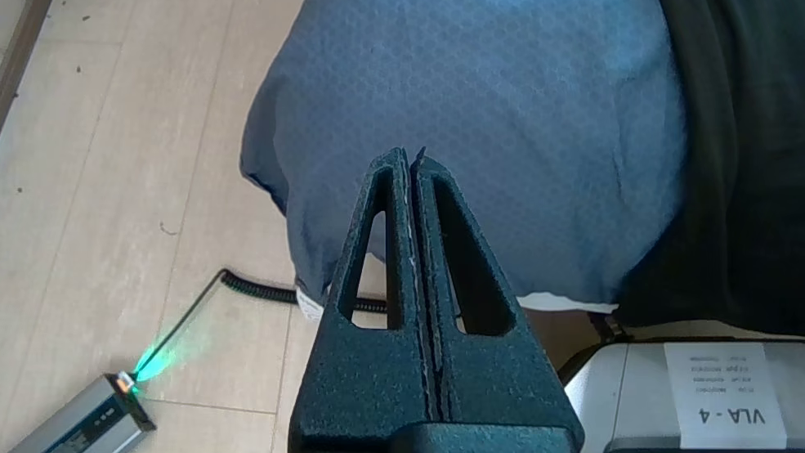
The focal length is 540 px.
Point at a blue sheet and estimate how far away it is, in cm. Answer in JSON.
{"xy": [478, 51], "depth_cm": 30.8}
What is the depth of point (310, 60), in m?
0.341
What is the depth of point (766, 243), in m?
0.317
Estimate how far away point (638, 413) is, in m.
0.543
